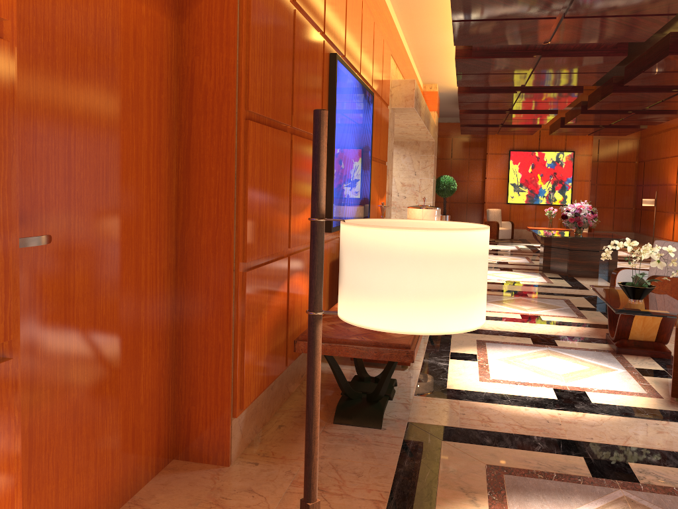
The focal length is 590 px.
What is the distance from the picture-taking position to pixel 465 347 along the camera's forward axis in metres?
5.66

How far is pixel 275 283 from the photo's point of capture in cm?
362

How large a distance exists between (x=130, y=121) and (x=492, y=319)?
17.6 feet

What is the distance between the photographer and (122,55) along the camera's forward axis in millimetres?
2568

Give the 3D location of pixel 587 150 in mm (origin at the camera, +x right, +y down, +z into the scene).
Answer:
(7850, -2552, 18525)

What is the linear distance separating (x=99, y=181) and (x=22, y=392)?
34.2 inches

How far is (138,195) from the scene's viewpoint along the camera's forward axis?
2742 millimetres

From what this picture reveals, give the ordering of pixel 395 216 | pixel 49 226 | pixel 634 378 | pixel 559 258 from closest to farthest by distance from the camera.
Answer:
1. pixel 49 226
2. pixel 634 378
3. pixel 559 258
4. pixel 395 216

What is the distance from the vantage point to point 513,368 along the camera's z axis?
16.5 ft

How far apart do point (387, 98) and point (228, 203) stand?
18.1ft

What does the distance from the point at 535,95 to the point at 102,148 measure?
382 inches

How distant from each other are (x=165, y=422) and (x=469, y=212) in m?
19.4

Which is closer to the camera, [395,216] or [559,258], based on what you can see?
[559,258]

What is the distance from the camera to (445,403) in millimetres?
4150

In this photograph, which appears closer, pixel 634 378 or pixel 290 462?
pixel 290 462

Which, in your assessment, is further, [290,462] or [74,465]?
[290,462]

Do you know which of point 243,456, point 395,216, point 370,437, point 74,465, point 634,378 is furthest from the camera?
point 395,216

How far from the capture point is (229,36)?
2.97 meters

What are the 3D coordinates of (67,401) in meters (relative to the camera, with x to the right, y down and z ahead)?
(-1.07, 0.67, 2.30)

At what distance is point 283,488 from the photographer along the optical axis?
292 centimetres

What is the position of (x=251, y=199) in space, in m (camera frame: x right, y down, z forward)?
(-0.47, -0.17, 3.15)

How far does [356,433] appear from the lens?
3.61 m

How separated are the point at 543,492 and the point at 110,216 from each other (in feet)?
8.15
